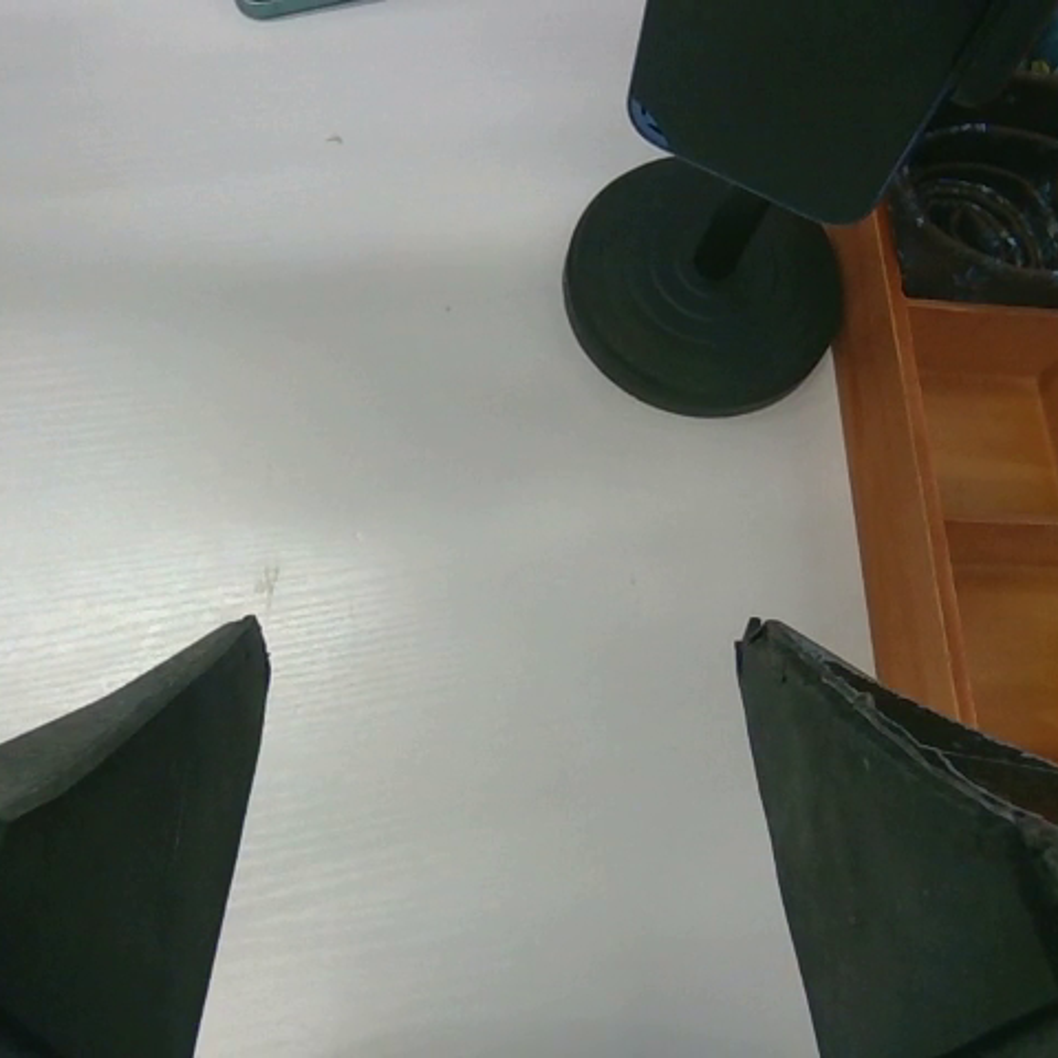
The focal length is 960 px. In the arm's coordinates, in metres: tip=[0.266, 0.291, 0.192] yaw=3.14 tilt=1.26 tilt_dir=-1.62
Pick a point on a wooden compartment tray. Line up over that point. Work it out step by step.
Wooden compartment tray: pixel (907, 554)
Where the gripper would land: (434, 777)
Error right in the image ≈ 0.160 m
Error up in the image ≈ 0.073 m
Image right, in the arm's axes = (cos(yaw), sin(yaw)) = (cos(3.14), sin(3.14)) = (-1.000, 0.002)
Image up, in the arm's axes = (-sin(yaw), cos(yaw)) = (-0.002, -1.000)
Move = error right * image right + error up * image up = 0.160 * (-1.000, 0.002) + 0.073 * (-0.002, -1.000) = (-0.160, -0.073) m
Goal = tip + move = (0.266, 0.291) + (-0.160, -0.073) = (0.106, 0.218) m
Length of the move = sqrt((-0.160)^2 + (-0.073)^2) = 0.176 m
Already lined up (within 0.02 m)? 0.176 >= 0.02, so no
